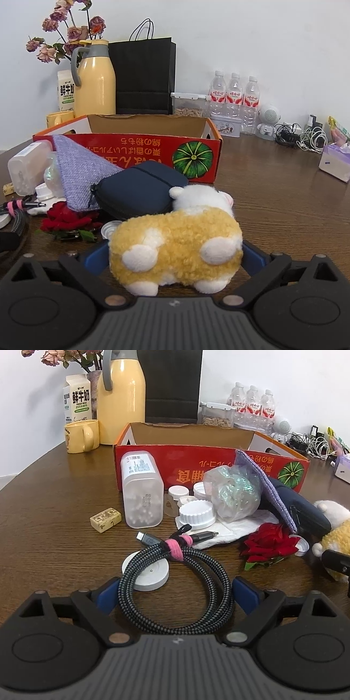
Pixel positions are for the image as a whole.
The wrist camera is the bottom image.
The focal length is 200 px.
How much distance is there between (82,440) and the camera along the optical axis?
440 millimetres

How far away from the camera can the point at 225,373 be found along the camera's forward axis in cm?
58.7

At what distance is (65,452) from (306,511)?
0.565m

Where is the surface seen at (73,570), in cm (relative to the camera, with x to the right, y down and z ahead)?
(-9.8, 4.2, 17.2)

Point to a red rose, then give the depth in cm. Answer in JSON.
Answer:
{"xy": [269, 544], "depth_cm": 17.2}

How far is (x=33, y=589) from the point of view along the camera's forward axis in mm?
147

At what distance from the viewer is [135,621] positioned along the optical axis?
12.0 centimetres

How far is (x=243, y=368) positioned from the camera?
568mm

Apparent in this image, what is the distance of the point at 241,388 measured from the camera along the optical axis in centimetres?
60.4

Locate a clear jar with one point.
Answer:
(140,490)

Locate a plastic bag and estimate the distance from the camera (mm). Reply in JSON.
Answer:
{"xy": [234, 495], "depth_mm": 190}

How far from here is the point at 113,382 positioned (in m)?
0.400

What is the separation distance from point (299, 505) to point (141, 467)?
0.174 meters

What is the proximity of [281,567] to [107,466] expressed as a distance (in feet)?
1.157

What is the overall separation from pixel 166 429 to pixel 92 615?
0.459 m

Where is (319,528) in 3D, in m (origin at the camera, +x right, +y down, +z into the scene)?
(0.159, 0.003, 0.180)

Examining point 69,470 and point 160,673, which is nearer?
point 160,673

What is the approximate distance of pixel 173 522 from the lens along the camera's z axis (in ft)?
0.780

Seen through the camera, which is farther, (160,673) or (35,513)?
(35,513)

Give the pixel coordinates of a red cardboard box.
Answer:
(206,468)

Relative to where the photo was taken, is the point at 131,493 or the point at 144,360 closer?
the point at 131,493

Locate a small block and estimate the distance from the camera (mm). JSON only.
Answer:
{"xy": [105, 520], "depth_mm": 217}

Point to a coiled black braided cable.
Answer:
(177, 578)
